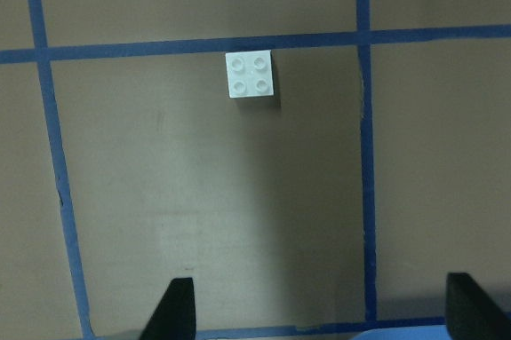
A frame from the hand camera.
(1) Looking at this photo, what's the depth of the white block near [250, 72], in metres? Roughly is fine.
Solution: 0.29 metres
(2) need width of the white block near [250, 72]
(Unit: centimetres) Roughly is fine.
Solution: 3 centimetres
